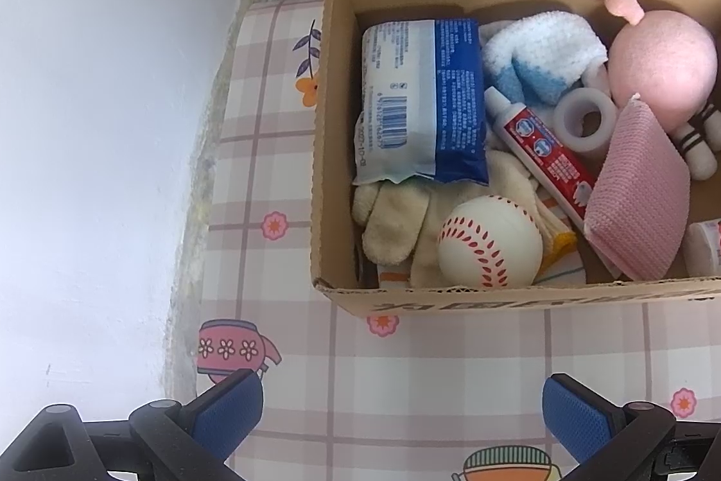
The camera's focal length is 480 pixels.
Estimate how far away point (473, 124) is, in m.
0.26
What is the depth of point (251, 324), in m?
0.32
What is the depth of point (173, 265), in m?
0.75
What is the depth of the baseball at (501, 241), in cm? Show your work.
True size ≈ 5.5 cm
Edge pixels: (438, 241), (542, 241)
Size in the image = 542 - 438 = 104 px
Depth = focal length * true size / size in the image = 480 * 5.5 / 104 = 25.4 cm
